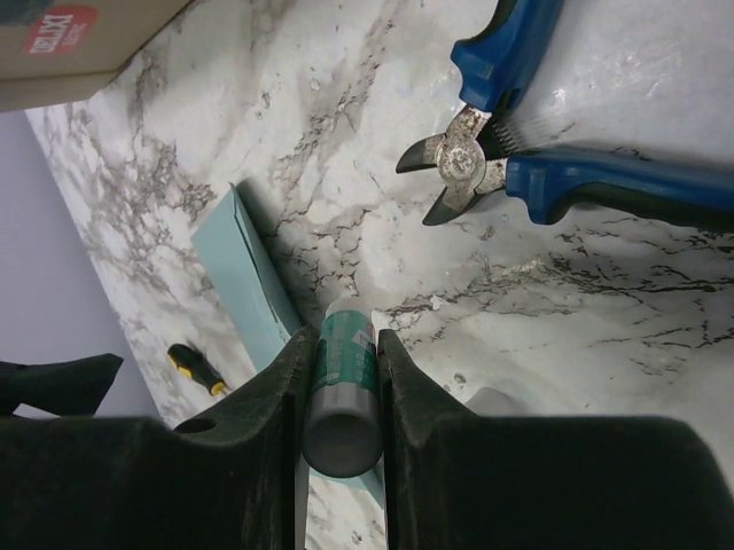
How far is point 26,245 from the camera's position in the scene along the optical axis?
71.6cm

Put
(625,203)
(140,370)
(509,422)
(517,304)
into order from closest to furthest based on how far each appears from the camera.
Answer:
(509,422) → (625,203) → (517,304) → (140,370)

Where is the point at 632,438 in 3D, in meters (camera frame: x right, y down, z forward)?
(0.019, 0.012, 0.033)

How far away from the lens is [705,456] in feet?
0.11

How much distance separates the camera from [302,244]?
253mm

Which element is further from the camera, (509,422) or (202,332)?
(202,332)

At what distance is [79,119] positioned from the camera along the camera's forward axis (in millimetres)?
480

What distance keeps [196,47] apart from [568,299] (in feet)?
0.79

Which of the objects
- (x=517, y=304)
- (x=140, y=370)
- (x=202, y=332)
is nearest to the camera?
(x=517, y=304)

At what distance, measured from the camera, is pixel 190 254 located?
389 millimetres

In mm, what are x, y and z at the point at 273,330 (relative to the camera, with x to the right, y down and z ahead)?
(-68, 37, 316)

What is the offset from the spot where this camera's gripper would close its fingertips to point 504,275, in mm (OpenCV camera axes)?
(55, -20, 15)

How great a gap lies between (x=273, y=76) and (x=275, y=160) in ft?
0.14

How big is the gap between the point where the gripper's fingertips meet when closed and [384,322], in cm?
7.8

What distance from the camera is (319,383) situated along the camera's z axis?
109 mm

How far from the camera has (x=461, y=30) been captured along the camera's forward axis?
0.461 ft

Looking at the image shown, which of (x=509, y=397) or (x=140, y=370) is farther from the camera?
(x=140, y=370)

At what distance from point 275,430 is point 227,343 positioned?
35.3 cm

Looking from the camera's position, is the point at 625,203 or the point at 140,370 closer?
the point at 625,203

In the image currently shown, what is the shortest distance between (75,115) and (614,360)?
1.861 feet

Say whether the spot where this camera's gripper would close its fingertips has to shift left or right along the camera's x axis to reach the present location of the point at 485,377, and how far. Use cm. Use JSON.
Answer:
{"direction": "right", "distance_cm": 5.5}

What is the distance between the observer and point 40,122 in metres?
0.62

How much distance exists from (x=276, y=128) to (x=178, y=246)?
221 mm

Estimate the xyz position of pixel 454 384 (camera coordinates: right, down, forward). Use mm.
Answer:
(39, 49, 206)

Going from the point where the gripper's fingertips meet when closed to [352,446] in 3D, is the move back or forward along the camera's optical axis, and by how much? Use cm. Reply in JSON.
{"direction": "back", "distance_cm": 4.6}

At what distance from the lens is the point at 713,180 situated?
0.10 meters

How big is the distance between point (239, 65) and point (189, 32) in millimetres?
52
